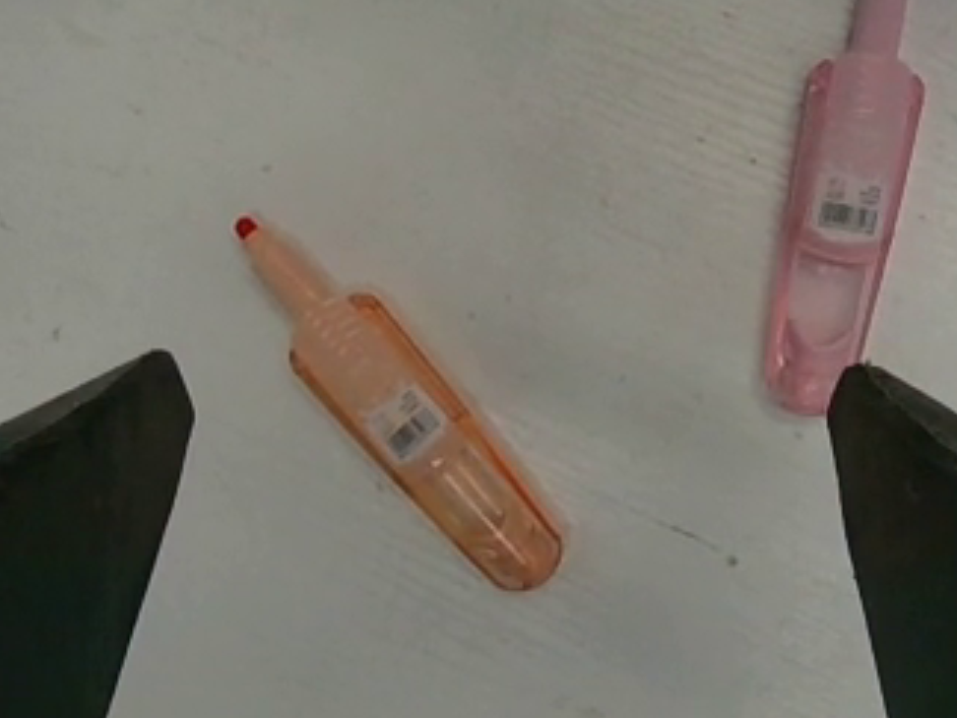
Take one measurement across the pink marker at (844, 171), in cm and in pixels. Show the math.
True size ≈ 2.5 cm
Edge pixels: (794, 161), (901, 183)
Size in pixels = √((901 − 794)² + (183 − 161)²) = 109 px
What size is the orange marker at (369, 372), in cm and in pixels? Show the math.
True size ≈ 11.7 cm
Edge pixels: (239, 221), (545, 577)
Size in pixels = √((545 − 239)² + (577 − 221)²) = 469 px
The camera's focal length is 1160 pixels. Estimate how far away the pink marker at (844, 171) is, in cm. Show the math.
Depth = focal length × true size ÷ size in pixels = 1160 × 2.5 ÷ 109 = 26.6 cm
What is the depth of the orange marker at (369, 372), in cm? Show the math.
Depth = focal length × true size ÷ size in pixels = 1160 × 11.7 ÷ 469 = 28.9 cm
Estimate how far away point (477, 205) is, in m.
0.293
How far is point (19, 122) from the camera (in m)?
0.306
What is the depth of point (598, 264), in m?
0.289
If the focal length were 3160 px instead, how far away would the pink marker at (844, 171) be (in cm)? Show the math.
Depth = focal length × true size ÷ size in pixels = 3160 × 2.5 ÷ 109 = 72.5 cm
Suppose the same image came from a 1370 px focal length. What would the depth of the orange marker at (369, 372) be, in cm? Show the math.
Depth = focal length × true size ÷ size in pixels = 1370 × 11.7 ÷ 469 = 34.2 cm
